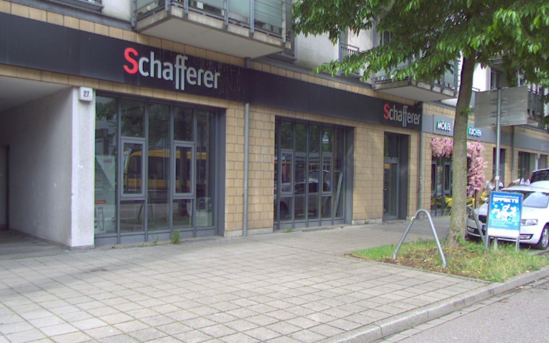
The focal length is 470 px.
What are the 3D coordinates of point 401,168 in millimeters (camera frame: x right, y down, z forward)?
(4509, -82, 17622)

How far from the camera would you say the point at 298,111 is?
42.3 ft

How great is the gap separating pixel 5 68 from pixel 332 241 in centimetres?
751

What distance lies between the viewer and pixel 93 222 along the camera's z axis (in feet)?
33.2

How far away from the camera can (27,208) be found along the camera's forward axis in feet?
33.0

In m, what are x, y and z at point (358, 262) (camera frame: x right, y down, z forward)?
(1.45, 1.54, 8.35)

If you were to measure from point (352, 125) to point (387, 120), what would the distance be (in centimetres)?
150

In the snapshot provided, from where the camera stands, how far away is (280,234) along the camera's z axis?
38.1ft

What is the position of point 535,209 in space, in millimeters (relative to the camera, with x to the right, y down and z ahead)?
(6350, 915, 12310)

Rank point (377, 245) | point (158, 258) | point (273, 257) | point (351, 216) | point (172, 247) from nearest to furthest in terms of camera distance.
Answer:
point (158, 258), point (273, 257), point (172, 247), point (377, 245), point (351, 216)

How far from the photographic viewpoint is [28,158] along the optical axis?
10.0m

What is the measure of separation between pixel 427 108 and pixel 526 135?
1058 centimetres

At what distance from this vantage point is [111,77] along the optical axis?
8.69 meters

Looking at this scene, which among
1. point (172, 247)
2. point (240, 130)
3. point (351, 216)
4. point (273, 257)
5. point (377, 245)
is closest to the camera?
point (273, 257)

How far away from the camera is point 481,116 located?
35.1 ft

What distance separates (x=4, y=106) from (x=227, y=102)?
214 inches

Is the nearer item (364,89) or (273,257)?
(273,257)

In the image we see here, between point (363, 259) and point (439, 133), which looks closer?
point (363, 259)

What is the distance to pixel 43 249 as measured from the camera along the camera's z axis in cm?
832

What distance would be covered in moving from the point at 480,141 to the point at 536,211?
9709 millimetres

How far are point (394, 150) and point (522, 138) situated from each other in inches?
412

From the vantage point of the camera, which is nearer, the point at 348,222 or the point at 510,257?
the point at 510,257

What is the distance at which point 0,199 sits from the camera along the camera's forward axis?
1180 cm
